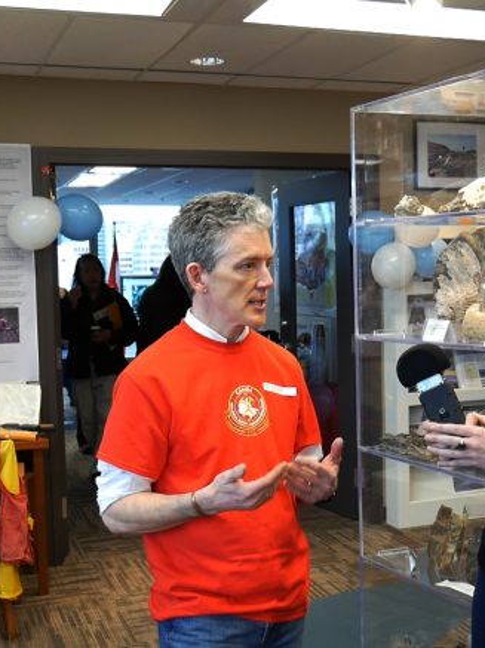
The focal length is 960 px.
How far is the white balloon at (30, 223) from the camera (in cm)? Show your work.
Edges: (5, 223), (61, 223)
Real size ≈ 27.2 cm
Size in pixels = 61 − 5 = 56 px
Distance = focal length × real size / size in pixels = 960 × 27.2 / 56 = 466.3 cm
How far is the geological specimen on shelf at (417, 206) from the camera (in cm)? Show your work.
Edges: (393, 211), (436, 211)
Real size ≈ 13.2 cm
Size in pixels = 436 − 393 = 43 px
Distance = focal length × real size / size in pixels = 960 × 13.2 / 43 = 294.7 cm
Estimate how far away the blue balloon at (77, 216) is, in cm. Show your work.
Edges: (79, 192), (79, 241)
Real size ≈ 27.1 cm
Size in pixels = 241 − 192 = 49 px
Distance = focal length × real size / size in pixels = 960 × 27.1 / 49 = 530.9 cm
